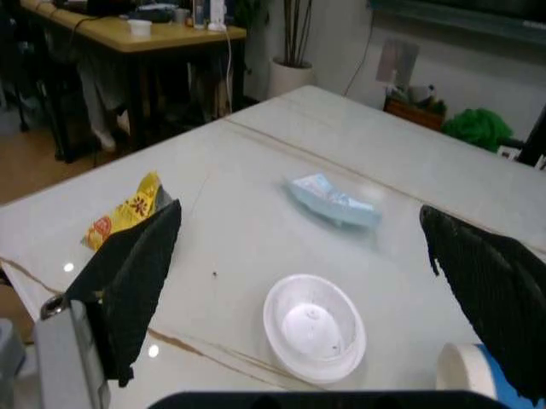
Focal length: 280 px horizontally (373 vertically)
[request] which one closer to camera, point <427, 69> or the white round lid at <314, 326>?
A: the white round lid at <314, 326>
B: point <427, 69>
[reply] A: the white round lid at <314, 326>
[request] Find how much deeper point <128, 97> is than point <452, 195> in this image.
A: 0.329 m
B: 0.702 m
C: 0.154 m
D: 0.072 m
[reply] B: 0.702 m
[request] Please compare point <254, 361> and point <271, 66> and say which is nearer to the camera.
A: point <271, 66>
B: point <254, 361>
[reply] B: point <254, 361>
